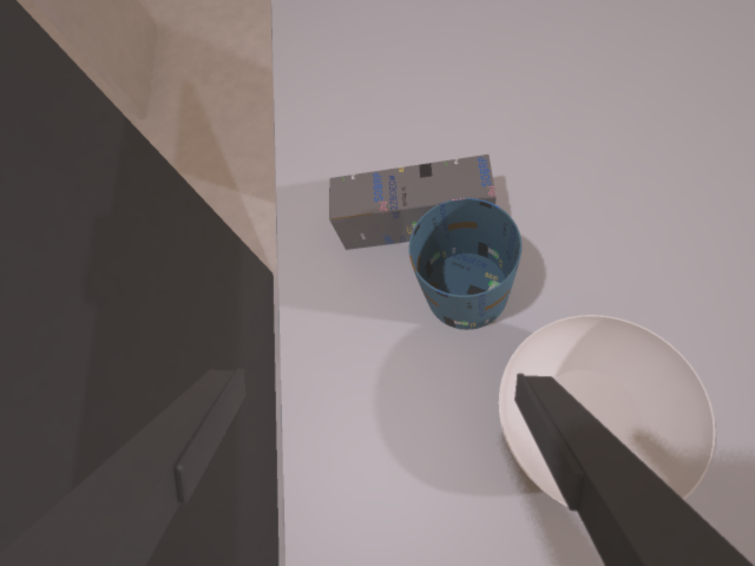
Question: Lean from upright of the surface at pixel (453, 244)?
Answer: 3°

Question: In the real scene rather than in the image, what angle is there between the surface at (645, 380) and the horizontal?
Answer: 45°

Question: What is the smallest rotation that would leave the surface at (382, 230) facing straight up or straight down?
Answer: 90°

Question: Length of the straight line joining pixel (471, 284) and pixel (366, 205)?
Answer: 5 inches

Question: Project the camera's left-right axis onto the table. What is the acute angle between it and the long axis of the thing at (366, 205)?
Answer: 2°

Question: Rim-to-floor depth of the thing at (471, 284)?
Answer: 4 inches

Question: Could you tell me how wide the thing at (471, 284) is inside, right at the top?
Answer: 3 inches

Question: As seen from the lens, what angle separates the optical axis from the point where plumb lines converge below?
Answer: 26°

